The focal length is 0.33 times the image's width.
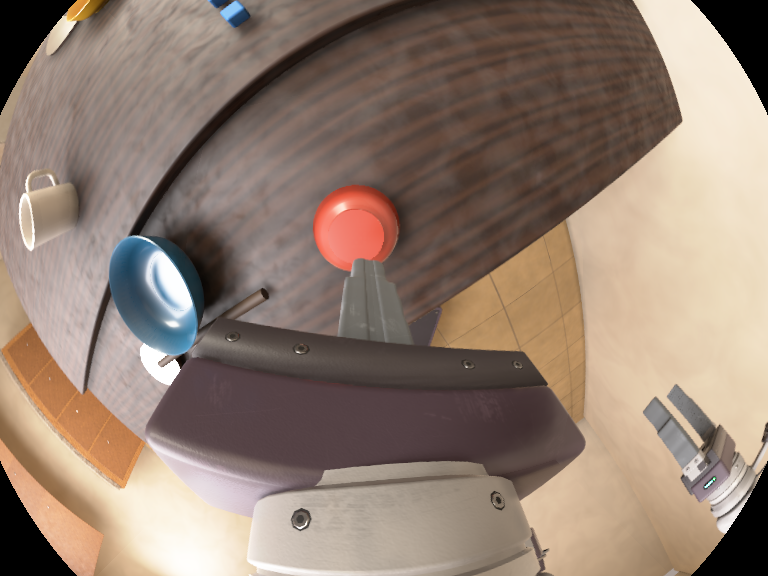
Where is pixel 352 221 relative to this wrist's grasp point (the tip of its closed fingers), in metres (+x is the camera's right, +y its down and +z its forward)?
(-0.015, -0.050, 0.038)

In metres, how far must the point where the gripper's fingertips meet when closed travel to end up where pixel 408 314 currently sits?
0.147

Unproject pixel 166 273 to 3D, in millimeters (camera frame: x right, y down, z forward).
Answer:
(-290, -19, 251)

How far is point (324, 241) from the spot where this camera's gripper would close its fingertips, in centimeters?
7.5

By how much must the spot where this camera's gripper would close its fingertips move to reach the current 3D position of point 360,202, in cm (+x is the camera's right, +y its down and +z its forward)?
(-0.8, -6.9, 3.9)

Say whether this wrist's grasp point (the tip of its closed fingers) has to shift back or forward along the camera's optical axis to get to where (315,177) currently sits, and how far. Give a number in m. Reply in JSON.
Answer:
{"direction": "forward", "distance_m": 0.053}

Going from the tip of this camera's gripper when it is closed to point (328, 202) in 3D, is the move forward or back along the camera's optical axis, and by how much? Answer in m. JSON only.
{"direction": "forward", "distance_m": 0.045}

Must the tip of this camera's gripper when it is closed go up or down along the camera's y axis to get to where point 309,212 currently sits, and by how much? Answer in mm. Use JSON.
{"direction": "up", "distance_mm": 70}

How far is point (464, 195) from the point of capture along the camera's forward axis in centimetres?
26.1

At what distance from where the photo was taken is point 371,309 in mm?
117

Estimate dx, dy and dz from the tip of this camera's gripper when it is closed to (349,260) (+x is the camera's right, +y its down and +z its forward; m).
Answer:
(-0.020, -0.016, 0.053)

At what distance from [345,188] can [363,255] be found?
0.072 m

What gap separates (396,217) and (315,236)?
84mm

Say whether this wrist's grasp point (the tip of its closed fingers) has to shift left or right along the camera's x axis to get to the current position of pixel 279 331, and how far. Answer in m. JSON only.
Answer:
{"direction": "left", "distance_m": 0.018}

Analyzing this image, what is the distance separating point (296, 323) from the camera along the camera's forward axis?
30.8 cm

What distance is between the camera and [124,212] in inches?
7.36

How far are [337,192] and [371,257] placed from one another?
0.243 feet

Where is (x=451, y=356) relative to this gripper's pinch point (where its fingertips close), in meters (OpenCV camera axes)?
(0.035, 0.032, -0.108)

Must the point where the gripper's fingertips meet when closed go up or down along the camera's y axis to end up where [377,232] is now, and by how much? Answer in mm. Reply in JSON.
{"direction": "up", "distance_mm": 41}

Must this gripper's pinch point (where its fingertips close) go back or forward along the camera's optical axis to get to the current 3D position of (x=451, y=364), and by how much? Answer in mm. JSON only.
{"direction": "back", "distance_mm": 112}
